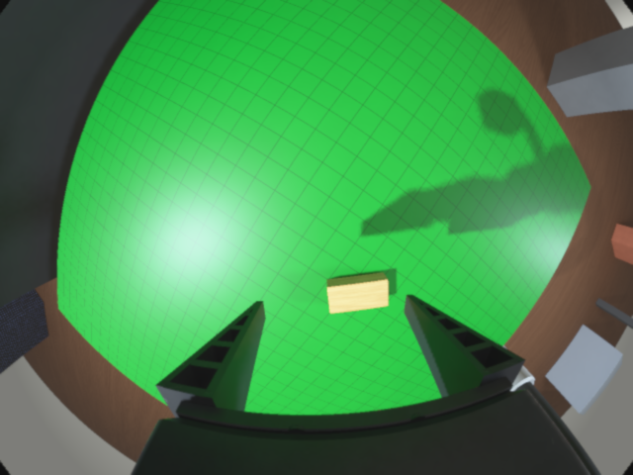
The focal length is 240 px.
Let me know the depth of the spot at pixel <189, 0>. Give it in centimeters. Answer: 16.3
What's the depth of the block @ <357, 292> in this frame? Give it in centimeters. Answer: 22.2
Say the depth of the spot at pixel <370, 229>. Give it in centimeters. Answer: 22.8
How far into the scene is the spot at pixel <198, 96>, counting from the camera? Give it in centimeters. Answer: 19.8
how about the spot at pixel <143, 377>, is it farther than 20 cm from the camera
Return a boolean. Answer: true
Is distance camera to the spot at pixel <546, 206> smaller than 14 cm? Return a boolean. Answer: false
